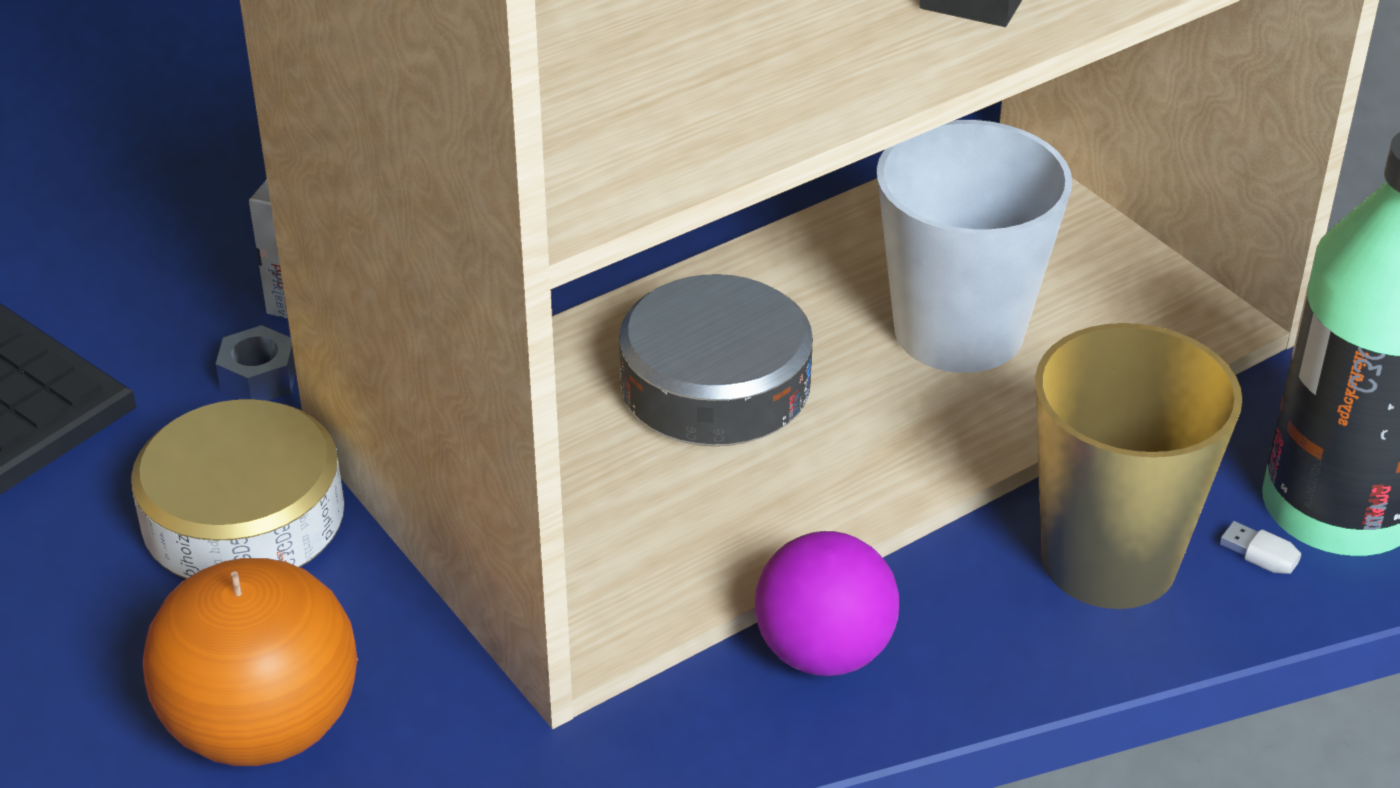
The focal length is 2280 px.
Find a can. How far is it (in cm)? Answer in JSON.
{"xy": [715, 360], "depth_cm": 98.2}
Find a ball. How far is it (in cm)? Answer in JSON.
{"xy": [826, 603], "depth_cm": 86.7}
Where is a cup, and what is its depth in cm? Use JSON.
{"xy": [964, 272], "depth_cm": 98.1}
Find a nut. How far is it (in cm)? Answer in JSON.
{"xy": [245, 362], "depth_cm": 104.3}
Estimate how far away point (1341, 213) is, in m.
2.356
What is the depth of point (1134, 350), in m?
0.925
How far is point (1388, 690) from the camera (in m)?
1.864
